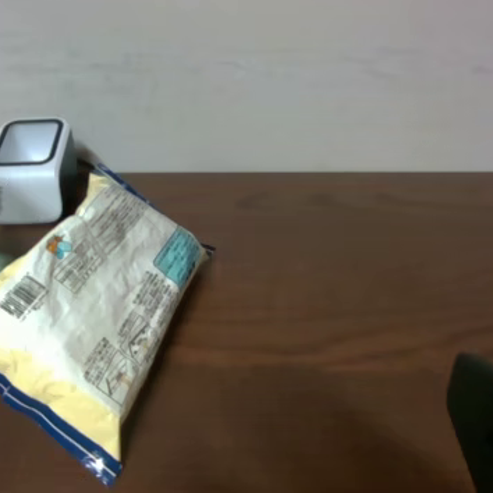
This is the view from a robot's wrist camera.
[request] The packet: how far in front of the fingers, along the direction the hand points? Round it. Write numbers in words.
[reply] Fourteen centimetres.
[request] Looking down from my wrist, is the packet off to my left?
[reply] Yes.
